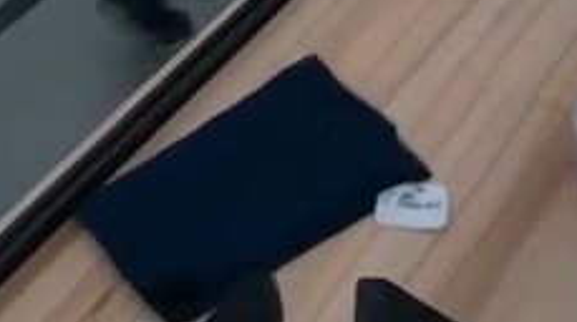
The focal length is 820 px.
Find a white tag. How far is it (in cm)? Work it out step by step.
Position in the image: (414, 207)
Endpoints: (376, 206), (447, 206)
Size in the image = 447 - 376 = 71 px
True size ≈ 5.1 cm
Depth = focal length * true size / size in the image = 820 * 5.1 / 71 = 58.9 cm
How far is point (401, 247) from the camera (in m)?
0.576
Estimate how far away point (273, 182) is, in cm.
59.7
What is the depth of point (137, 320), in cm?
55.2
